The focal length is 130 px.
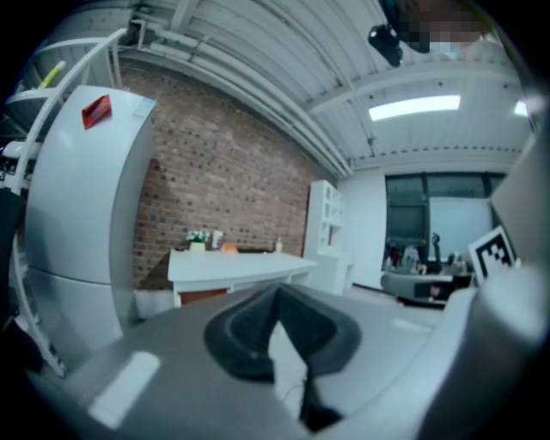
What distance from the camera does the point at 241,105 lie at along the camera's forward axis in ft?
3.948

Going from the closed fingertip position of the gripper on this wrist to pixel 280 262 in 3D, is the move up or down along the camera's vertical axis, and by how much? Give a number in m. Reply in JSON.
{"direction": "down", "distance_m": 0.318}

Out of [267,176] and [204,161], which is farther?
[267,176]

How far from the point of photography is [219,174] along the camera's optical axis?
1139 millimetres

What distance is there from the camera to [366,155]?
2.279 metres

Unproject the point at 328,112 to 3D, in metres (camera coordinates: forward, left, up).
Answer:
(1.503, -0.810, 1.605)

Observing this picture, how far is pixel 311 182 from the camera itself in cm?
214.0

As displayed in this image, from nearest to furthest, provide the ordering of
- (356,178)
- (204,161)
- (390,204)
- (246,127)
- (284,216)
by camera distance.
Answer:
(204,161)
(246,127)
(284,216)
(390,204)
(356,178)

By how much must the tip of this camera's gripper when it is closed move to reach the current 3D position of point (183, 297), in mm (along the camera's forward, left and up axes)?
(423, 480, -353)

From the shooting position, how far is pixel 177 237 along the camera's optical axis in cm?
91.7

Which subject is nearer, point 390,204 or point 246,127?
point 246,127

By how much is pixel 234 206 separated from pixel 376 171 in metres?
2.884

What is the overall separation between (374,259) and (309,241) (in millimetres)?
1450

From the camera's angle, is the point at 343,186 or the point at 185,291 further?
the point at 343,186

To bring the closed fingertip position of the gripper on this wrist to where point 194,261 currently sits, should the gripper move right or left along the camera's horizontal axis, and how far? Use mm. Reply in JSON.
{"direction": "left", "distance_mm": 511}

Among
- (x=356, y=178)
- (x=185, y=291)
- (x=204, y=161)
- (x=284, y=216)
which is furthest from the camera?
(x=356, y=178)

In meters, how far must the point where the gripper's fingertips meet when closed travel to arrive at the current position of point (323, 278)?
1.815

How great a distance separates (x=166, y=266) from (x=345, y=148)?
10.800 ft

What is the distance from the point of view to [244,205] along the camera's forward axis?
4.374 ft

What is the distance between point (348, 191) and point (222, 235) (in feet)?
8.879

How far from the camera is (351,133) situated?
180.8 cm

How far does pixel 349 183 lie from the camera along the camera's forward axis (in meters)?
2.610

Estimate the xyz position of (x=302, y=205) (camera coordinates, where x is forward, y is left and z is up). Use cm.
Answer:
(199.4, -45.3, 22.4)

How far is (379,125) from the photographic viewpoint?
4.668 ft

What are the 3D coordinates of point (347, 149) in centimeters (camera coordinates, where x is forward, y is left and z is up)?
(224.4, -150.4, 145.7)

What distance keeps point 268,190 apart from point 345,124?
169.6 cm

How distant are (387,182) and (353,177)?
0.735 meters
